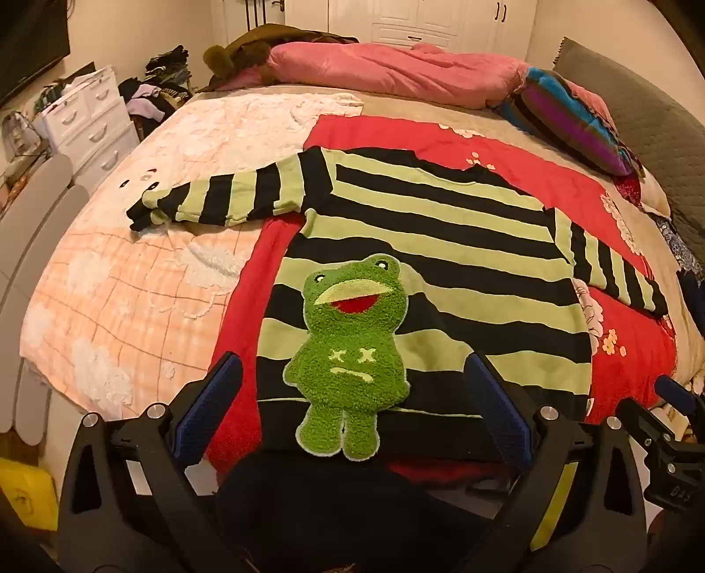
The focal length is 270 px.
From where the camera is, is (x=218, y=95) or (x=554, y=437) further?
(x=218, y=95)

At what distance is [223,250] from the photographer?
0.347 meters

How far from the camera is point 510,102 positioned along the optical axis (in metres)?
0.696

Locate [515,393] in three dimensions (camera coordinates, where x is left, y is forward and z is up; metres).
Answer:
(-0.057, 0.077, -0.040)

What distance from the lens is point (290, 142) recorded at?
1.698 feet

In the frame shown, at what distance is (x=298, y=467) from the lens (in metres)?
0.175

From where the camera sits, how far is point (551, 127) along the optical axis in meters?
0.612

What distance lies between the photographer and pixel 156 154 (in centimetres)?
51.7

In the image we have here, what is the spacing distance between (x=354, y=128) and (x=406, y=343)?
18.50 inches

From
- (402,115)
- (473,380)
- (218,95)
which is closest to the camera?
(473,380)

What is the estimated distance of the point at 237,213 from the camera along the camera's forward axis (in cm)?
37.7

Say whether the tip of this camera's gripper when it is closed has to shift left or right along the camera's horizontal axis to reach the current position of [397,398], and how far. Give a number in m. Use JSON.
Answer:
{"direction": "right", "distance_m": 0.039}

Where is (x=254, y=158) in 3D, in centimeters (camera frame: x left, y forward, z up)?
(19.6, 48.2, 24.5)

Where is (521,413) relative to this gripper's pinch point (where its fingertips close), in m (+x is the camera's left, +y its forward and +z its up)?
(-0.055, -0.063, -0.008)

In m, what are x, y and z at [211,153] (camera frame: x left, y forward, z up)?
(0.314, 0.499, 0.284)

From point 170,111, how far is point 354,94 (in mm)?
1305

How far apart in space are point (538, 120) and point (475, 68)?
0.911ft

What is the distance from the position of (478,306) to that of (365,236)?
169 millimetres

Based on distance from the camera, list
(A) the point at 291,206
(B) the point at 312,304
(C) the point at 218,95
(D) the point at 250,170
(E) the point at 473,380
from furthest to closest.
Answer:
(C) the point at 218,95 > (D) the point at 250,170 > (A) the point at 291,206 > (B) the point at 312,304 > (E) the point at 473,380

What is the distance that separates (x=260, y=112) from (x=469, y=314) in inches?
29.05

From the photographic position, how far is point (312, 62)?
0.731 metres

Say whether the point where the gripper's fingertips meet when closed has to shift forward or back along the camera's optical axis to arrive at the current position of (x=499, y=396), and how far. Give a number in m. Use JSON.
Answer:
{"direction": "back", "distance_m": 0.051}

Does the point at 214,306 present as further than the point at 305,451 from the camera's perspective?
Yes

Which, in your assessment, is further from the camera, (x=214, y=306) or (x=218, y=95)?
(x=218, y=95)

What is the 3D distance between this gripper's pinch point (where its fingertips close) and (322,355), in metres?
0.113

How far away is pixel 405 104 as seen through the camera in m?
0.707

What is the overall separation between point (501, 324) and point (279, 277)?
0.265 m
